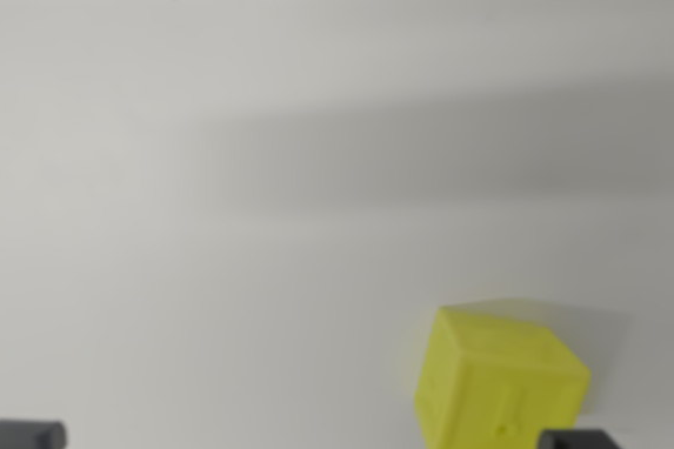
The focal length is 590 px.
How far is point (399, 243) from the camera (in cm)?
27.9
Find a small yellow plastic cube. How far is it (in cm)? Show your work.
Position in the image: (500, 382)
Endpoints: (420, 380), (577, 412)
Size in the image = sqrt((577 - 420)^2 + (412 - 380)^2) = 160 px
True size ≈ 6.9 cm
Depth = focal length * true size / size in the image = 590 * 6.9 / 160 = 25.4 cm
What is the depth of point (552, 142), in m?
0.264
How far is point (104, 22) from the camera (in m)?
0.252
